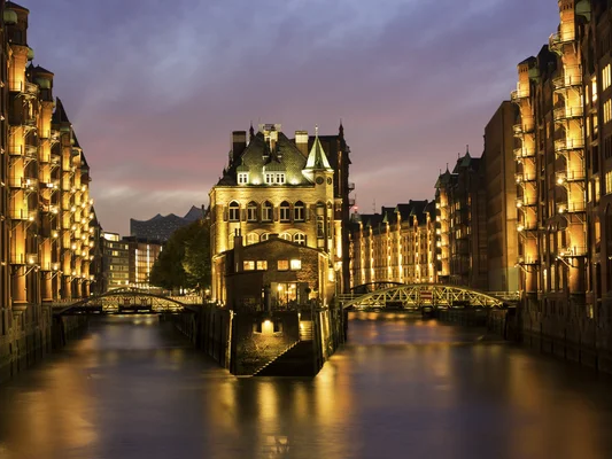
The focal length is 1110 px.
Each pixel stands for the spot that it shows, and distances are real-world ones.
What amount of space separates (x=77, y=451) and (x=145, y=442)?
393cm

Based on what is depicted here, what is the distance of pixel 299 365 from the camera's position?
256 ft

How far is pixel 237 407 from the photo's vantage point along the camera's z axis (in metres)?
63.9

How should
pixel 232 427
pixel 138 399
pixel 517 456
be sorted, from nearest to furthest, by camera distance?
pixel 517 456 < pixel 232 427 < pixel 138 399

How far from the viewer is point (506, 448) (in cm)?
5085

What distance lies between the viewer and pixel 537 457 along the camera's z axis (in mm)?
48581

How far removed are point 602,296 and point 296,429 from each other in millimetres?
30723

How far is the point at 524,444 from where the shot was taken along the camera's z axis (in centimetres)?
5171

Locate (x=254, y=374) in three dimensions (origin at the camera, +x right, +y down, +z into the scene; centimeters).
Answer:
(-360, 1013, 7759)

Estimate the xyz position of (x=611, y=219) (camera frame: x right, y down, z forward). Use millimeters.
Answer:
(21089, -674, 77108)

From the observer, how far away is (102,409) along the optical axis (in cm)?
6494

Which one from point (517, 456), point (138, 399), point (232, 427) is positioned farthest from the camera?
point (138, 399)

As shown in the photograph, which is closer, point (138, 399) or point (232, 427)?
point (232, 427)

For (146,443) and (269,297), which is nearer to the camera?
(146,443)

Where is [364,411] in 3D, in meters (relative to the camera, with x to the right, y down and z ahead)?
(3.34, 10.39, 63.60)

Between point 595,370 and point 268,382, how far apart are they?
2287 centimetres

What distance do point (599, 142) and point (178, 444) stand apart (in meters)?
41.5

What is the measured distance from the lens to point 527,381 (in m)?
75.8

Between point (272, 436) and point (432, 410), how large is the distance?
1306cm

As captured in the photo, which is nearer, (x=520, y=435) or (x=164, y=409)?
(x=520, y=435)

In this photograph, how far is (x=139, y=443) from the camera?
53.1m

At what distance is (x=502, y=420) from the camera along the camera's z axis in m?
59.3

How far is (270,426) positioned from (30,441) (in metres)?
12.2
